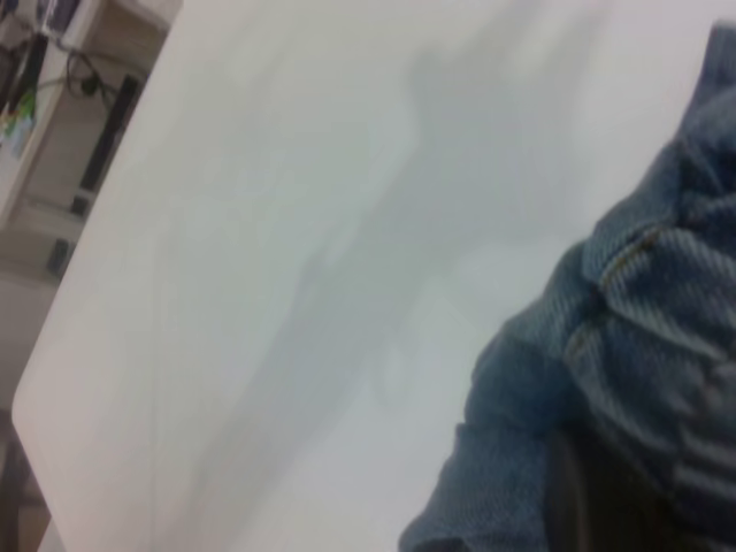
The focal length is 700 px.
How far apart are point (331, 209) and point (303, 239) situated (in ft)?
0.094

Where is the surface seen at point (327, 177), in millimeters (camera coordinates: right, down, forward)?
(-22, -66, 437)

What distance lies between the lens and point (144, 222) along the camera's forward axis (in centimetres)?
61.5

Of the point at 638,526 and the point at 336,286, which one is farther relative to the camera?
the point at 336,286

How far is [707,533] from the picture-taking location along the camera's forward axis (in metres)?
0.112

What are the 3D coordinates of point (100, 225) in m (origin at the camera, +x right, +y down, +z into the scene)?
(-0.256, -0.055, 0.687)

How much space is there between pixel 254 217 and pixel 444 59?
0.569 feet

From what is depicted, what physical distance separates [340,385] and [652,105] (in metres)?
0.201

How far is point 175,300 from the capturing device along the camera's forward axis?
0.536 meters

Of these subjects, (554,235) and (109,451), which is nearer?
(554,235)

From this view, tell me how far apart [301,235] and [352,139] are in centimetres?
6.7

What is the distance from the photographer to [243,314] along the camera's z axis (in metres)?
0.463

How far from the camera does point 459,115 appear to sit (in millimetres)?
368

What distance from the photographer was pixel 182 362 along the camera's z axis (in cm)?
50.4

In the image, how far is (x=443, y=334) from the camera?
333 mm

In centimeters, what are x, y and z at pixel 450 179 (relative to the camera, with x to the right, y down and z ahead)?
(4.5, -5.3, 35.9)

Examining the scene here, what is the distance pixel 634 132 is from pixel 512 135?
63 millimetres

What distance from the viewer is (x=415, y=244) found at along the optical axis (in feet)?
1.193

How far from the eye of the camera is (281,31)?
1.734ft

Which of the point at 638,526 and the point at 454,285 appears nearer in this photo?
the point at 638,526

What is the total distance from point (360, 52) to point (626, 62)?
0.191 m

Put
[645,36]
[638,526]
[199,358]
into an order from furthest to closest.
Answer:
1. [199,358]
2. [645,36]
3. [638,526]

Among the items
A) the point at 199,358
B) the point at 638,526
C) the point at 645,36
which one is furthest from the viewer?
the point at 199,358
